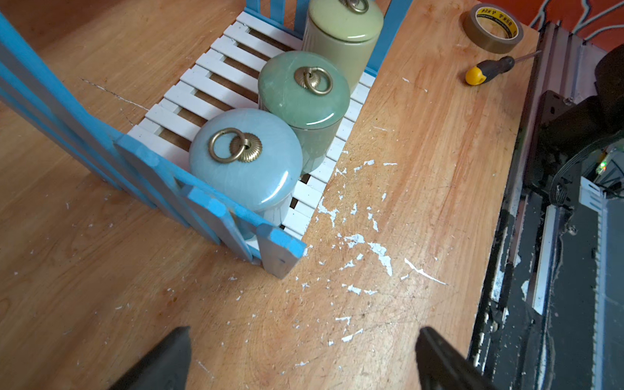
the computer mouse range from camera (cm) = Not in this picture
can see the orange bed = N
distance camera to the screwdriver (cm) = 40.4
